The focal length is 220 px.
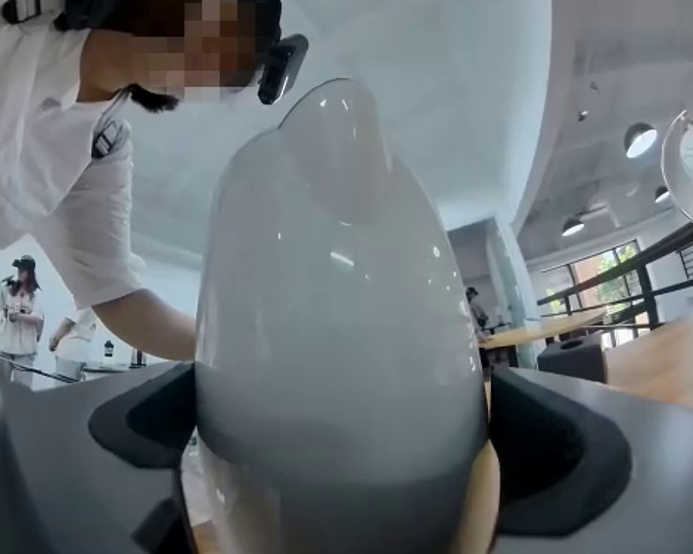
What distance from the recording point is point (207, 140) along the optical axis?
8.583 ft

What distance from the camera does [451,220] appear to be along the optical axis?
10.902ft

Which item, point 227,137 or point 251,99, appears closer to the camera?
point 251,99

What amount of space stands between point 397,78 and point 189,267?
16.675ft

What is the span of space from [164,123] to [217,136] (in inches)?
32.61

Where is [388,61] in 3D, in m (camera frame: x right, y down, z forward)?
(0.540, -2.514, 1.934)

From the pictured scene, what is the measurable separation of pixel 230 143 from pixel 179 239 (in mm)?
2370

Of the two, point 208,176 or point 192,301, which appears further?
point 192,301

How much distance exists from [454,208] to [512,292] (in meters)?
1.586

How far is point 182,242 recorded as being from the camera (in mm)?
3871

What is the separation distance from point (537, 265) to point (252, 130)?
22.125ft

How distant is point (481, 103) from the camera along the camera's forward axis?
2062 millimetres

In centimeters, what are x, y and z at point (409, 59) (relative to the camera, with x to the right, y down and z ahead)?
(79.2, -254.5, 191.5)

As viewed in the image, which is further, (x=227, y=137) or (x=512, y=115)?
(x=227, y=137)

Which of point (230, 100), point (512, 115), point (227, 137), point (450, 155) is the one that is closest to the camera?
point (512, 115)

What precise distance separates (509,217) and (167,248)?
19.766 ft

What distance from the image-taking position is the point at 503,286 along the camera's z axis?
341.7 cm

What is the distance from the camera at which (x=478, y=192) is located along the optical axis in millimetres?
3134

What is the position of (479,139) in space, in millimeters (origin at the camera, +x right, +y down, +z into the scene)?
(2044, -2027, 2742)

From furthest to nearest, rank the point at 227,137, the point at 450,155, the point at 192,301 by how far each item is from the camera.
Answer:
the point at 192,301 > the point at 450,155 > the point at 227,137

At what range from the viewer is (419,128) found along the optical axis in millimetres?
2850

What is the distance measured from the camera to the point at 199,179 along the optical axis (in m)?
3.282

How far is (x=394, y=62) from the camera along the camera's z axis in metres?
1.948
